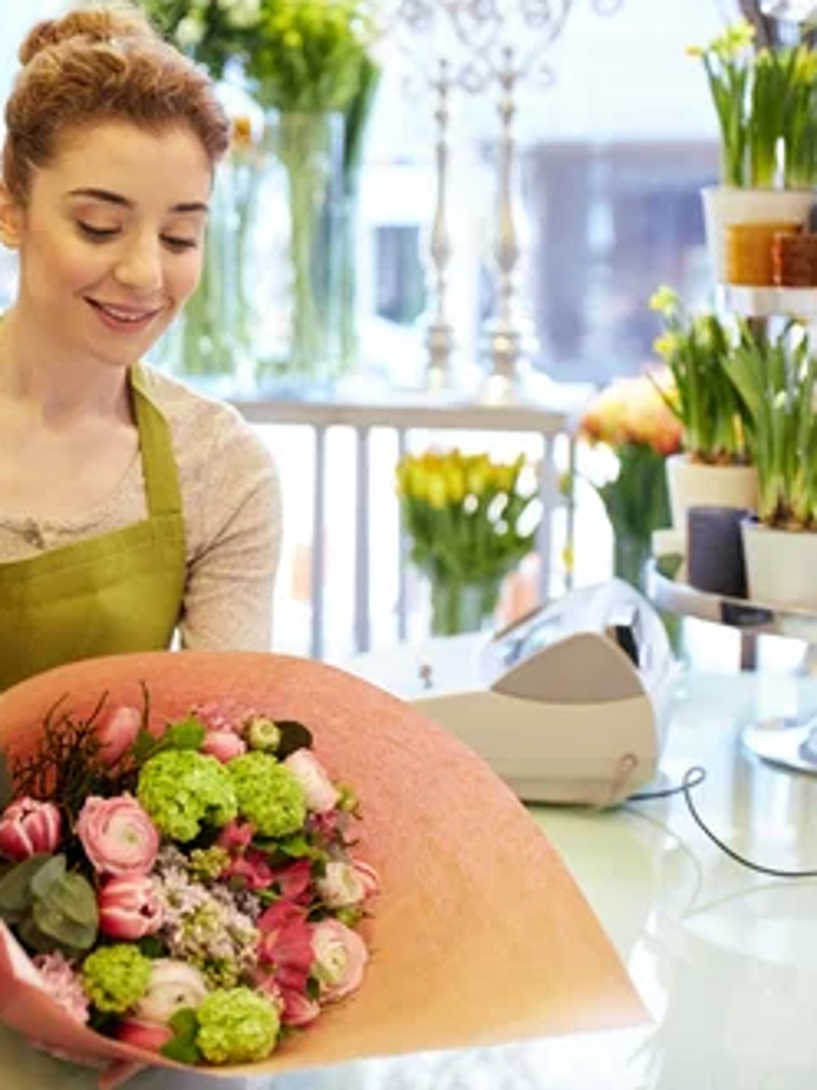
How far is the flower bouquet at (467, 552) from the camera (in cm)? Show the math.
Edges: (456, 447), (456, 635)
True size: about 30.7 cm
Apparent size = 635 - 447 = 188 px
Focal length: about 2100 px
Depth = focal length * true size / apparent size = 2100 * 30.7 / 188 = 342.9 cm
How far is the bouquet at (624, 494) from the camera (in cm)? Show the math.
Edges: (594, 397), (641, 581)
True size: about 29.2 cm
Apparent size = sqrt((641 - 594)^2 + (581 - 397)^2) = 190 px
Depth = focal length * true size / apparent size = 2100 * 29.2 / 190 = 322.7 cm
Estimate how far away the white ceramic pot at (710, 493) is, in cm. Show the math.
Edges: (682, 453), (682, 557)
True size: about 12.6 cm
Apparent size = 557 - 453 = 104 px
Depth = focal length * true size / apparent size = 2100 * 12.6 / 104 = 254.4 cm
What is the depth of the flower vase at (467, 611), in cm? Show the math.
Edges: (430, 598), (499, 598)
True size: about 11.5 cm
Apparent size = 499 - 430 = 69 px
Depth = focal length * true size / apparent size = 2100 * 11.5 / 69 = 350.0 cm
